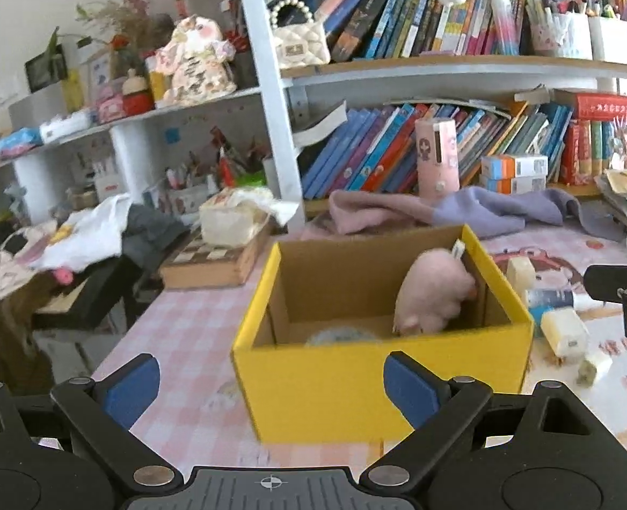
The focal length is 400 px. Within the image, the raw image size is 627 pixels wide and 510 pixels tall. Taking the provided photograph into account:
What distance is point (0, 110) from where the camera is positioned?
107.2 cm

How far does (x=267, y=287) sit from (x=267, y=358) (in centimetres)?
12.2

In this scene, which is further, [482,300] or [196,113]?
[196,113]

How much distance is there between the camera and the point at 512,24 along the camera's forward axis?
639mm

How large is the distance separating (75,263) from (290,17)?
65.3 centimetres

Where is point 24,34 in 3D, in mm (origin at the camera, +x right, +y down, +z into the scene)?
(-955, -765, 941)

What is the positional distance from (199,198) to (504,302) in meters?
0.806

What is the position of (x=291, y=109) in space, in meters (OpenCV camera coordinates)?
(-0.050, -0.367, 0.970)

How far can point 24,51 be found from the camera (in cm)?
97.0

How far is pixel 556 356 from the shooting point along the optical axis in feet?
1.188

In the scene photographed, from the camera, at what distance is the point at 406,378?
11.8 centimetres

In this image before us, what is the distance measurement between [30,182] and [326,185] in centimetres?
87.0

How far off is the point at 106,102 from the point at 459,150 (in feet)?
2.665

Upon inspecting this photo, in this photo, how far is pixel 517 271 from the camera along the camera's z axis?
47.5 cm

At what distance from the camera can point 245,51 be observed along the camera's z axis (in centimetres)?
75.5

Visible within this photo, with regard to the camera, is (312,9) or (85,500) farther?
(312,9)

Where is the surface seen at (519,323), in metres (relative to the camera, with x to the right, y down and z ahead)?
(0.167, 0.053, 0.290)

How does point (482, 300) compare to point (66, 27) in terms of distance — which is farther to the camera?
point (66, 27)

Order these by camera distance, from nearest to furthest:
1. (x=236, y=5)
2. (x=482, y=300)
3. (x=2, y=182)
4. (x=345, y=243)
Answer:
(x=482, y=300) → (x=345, y=243) → (x=236, y=5) → (x=2, y=182)

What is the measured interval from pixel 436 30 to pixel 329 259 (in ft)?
1.835

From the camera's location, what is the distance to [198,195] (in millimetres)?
962

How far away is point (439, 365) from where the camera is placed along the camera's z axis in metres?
0.285

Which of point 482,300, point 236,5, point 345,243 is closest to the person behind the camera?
point 482,300
